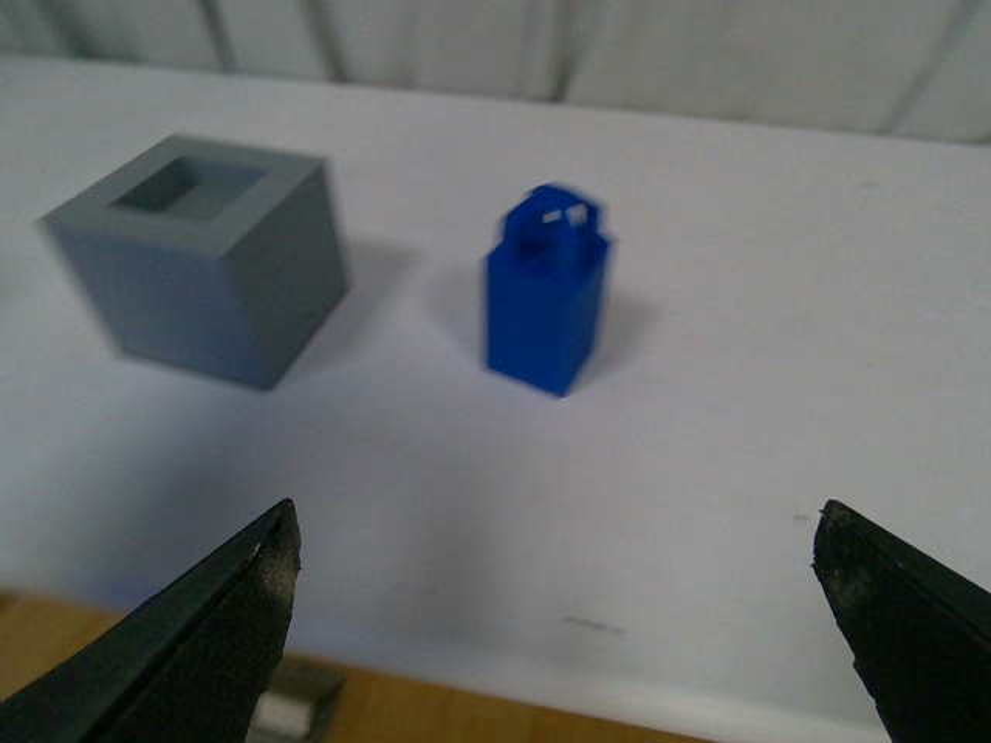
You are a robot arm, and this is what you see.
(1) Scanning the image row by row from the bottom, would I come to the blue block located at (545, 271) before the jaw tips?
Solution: no
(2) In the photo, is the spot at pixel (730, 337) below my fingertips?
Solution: no
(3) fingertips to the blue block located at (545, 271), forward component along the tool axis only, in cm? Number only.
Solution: 17.5
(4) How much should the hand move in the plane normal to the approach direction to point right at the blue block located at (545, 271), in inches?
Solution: 0.5 to the right, then 0.9 down
